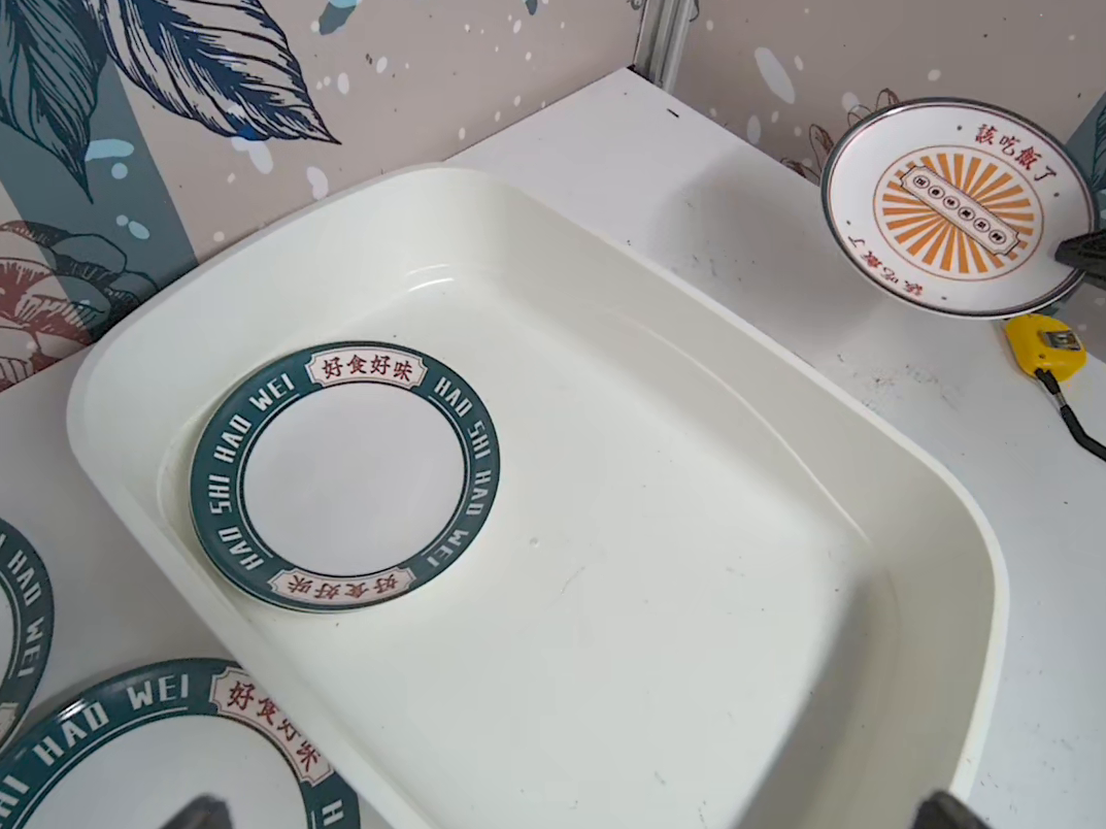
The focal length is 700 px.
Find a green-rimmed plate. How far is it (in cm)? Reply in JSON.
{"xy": [342, 474], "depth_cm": 43.1}
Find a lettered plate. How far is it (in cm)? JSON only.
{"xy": [177, 732], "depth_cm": 34.7}
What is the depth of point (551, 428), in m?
0.490
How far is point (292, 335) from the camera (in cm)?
47.5
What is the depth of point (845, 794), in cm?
37.2
